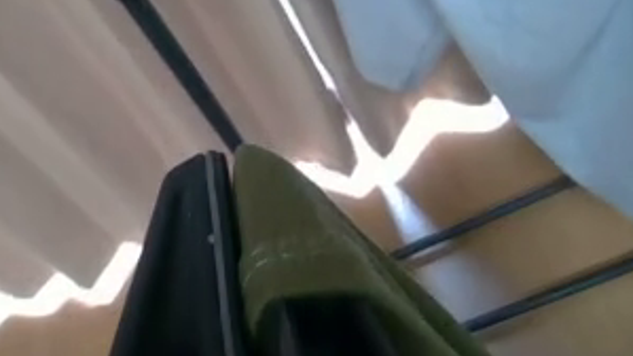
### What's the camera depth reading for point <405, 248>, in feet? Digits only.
4.2

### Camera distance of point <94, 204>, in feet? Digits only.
4.0

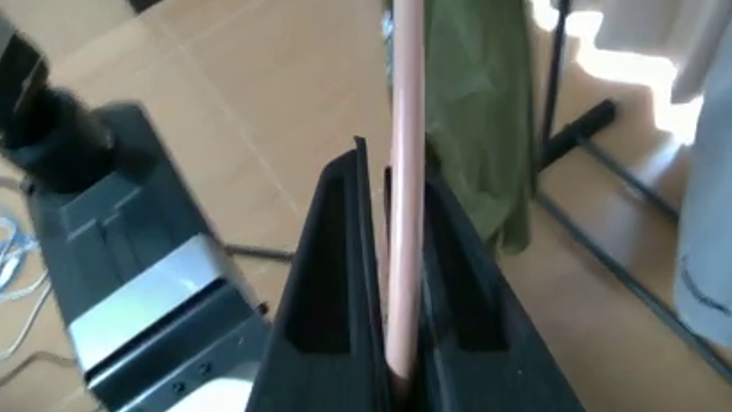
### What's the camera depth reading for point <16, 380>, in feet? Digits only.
4.0

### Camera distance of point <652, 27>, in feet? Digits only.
3.9

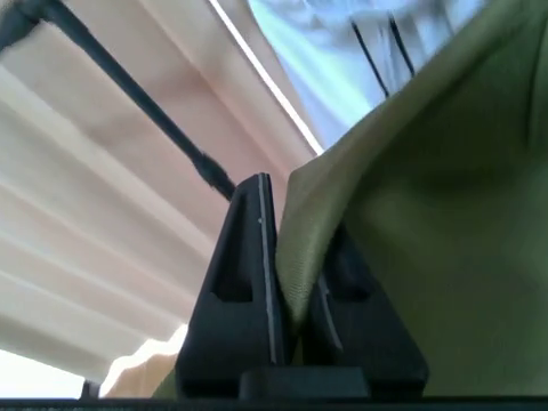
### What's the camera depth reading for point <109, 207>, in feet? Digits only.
3.1

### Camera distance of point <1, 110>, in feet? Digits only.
2.3

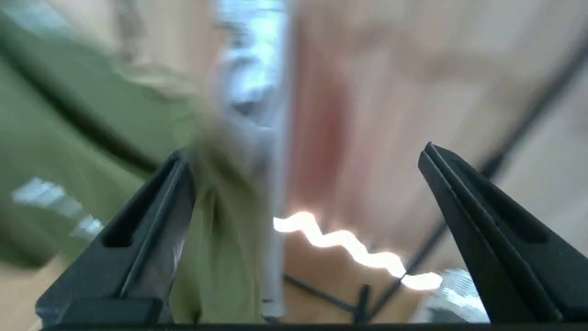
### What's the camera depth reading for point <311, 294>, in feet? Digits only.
3.4

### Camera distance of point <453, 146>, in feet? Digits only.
2.7

